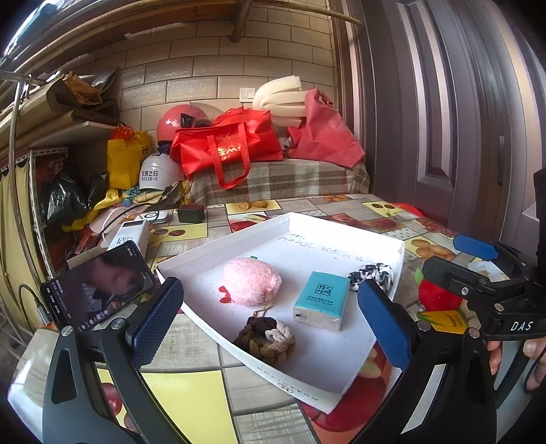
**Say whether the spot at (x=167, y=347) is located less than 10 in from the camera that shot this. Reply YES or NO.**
YES.

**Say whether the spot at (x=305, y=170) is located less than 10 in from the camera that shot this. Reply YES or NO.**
NO.

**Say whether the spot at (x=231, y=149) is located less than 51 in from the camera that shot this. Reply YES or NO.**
YES.

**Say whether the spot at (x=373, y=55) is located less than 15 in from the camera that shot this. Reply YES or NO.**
NO.

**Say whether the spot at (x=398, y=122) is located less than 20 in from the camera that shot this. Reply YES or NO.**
NO.

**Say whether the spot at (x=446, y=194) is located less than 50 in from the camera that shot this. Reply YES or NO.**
YES.

